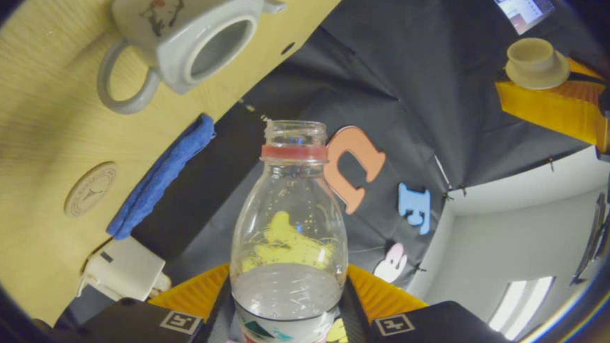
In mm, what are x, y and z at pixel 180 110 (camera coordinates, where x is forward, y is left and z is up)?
(341, 219, 123)

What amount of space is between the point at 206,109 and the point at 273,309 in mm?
490

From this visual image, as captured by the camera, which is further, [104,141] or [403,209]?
[403,209]

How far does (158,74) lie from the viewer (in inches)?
3.09

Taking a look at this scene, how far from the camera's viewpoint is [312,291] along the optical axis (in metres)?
0.096

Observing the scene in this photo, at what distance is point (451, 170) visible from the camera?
1.312 meters

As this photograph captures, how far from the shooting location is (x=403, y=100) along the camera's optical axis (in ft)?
3.358

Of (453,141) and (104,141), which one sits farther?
(453,141)

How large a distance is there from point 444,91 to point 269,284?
41.14 inches

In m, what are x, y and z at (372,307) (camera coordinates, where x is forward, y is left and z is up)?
(0.085, -0.033, -0.073)

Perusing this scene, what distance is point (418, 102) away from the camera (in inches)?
37.84

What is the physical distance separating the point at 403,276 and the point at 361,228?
0.571 meters

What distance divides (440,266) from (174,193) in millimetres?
2649

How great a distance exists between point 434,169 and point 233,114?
1.251 meters

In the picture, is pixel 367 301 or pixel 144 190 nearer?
pixel 367 301

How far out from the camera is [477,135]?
37.04 inches

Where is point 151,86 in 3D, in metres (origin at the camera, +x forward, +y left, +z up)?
(0.082, 0.073, 0.046)

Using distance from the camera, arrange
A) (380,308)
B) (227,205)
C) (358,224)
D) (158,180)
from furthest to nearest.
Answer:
(358,224)
(227,205)
(158,180)
(380,308)

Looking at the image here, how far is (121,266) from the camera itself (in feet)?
1.214

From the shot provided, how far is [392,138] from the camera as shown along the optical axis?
3.566 feet

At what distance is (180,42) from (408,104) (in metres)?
1.173

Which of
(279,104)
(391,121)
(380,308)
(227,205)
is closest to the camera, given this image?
(380,308)

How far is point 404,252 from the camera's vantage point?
3.717 feet
